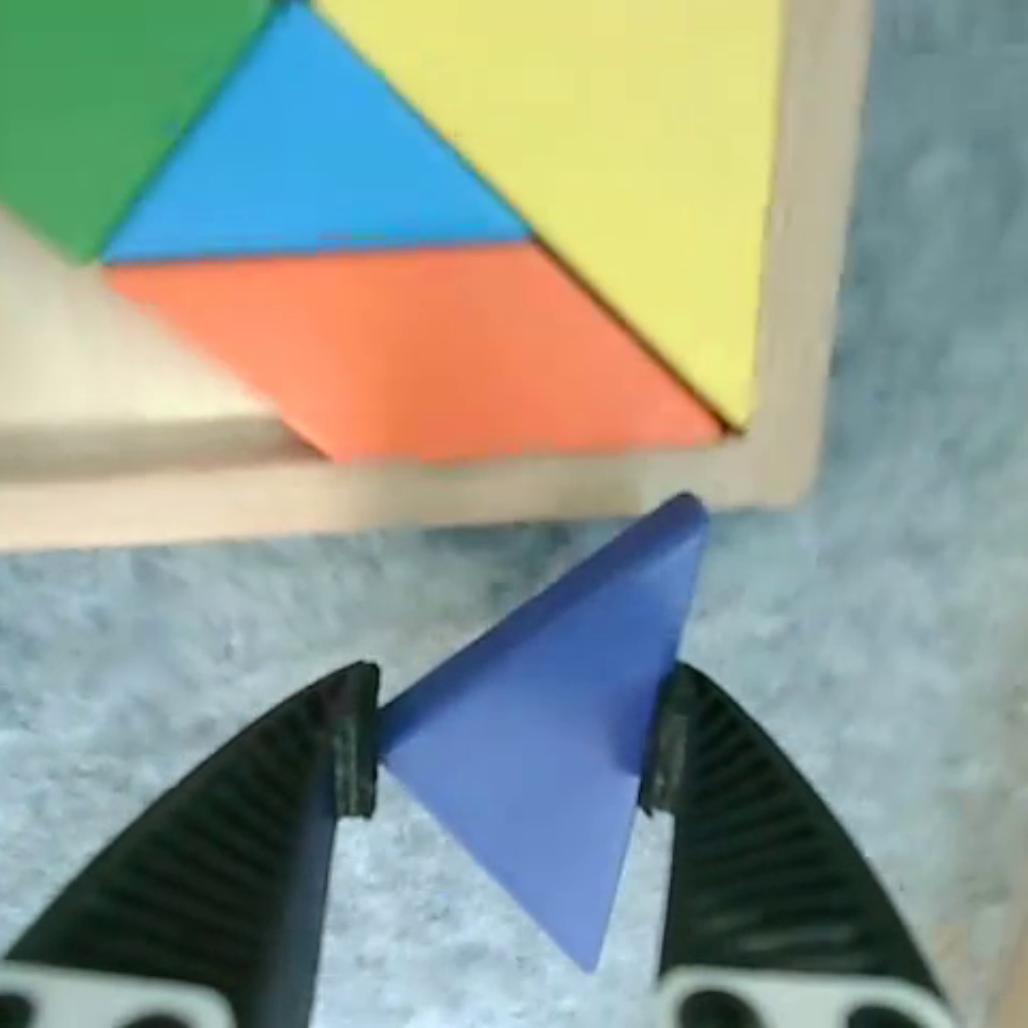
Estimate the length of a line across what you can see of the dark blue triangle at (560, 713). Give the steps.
True size ≈ 2.8 cm
Edges: (425, 678), (649, 737)
Size in pixels = √((649 - 425)² + (737 - 678)²) = 232 px
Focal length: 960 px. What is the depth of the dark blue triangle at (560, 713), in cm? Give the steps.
Distance from the camera = focal length × true size / size in pixels = 960 × 2.8 / 232 = 11.6 cm
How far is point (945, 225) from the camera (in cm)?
12.6
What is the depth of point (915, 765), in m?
0.167
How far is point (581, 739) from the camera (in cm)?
11.7
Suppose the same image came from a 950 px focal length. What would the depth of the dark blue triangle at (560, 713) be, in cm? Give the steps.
Distance from the camera = focal length × true size / size in pixels = 950 × 2.8 / 232 = 11.5 cm
